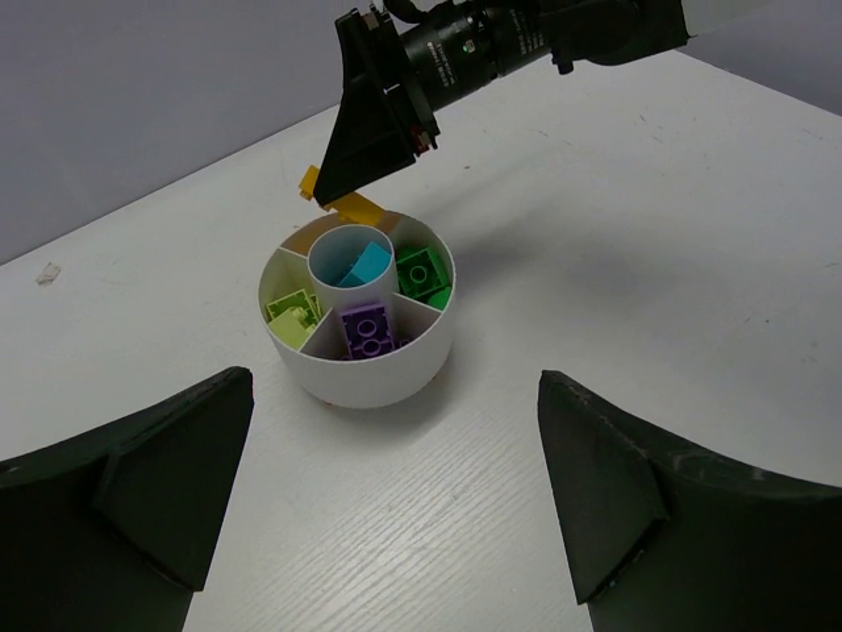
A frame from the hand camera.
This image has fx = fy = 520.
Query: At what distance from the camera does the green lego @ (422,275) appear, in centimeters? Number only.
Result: 41.0
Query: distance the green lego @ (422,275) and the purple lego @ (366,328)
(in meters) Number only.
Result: 0.074
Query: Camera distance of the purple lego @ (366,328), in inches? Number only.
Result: 14.3
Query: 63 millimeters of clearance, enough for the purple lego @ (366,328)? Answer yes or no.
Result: yes
